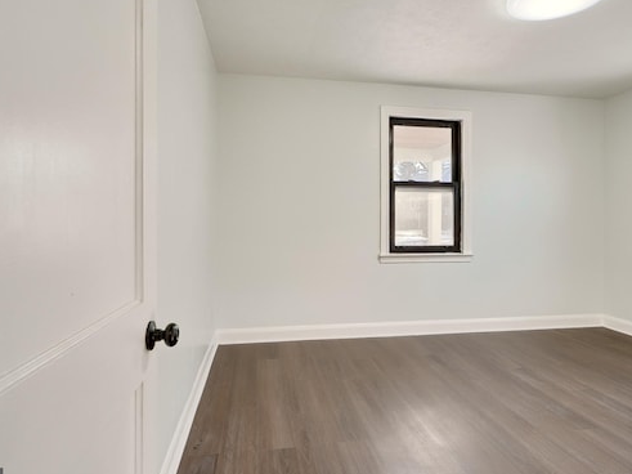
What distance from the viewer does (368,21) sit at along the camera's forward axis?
86.8 inches

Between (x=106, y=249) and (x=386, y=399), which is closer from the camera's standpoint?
(x=106, y=249)

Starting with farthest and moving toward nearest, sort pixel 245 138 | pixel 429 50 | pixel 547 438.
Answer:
pixel 245 138
pixel 429 50
pixel 547 438

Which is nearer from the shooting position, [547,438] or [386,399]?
[547,438]

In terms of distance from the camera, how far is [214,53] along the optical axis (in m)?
2.71

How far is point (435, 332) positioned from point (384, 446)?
1.89 meters

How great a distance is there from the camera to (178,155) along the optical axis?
163 centimetres

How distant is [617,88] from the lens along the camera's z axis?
3265 mm

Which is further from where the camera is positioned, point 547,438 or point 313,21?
point 313,21

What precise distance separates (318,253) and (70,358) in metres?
2.80

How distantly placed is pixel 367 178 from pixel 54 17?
2974mm

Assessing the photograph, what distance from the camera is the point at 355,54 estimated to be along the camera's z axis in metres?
2.67

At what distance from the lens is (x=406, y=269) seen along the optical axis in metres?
3.40

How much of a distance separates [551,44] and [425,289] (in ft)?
7.52

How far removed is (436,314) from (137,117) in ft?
10.9

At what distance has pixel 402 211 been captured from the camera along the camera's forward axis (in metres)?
3.47

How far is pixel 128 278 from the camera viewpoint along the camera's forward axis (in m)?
0.73

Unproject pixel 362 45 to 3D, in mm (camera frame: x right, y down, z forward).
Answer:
(357, -1463, 2527)

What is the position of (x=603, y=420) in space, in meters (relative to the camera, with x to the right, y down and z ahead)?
(1.62, 1.03, 1.92)

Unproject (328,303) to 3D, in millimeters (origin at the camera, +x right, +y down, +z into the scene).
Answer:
(130, 627, 3303)

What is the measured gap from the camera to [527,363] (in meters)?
2.71

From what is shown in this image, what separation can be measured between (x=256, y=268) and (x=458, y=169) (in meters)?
2.28

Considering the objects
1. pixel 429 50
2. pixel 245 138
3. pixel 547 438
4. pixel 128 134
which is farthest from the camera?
pixel 245 138
